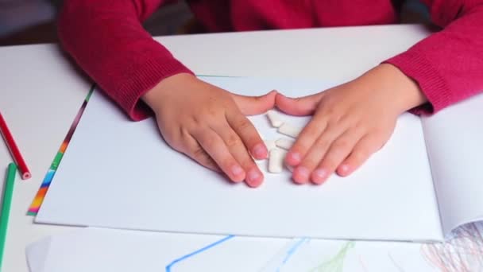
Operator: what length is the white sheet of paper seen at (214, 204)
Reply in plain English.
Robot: About 0.285 metres, I think.
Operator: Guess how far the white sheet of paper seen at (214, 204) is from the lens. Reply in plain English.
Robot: Close to 0.588 metres.
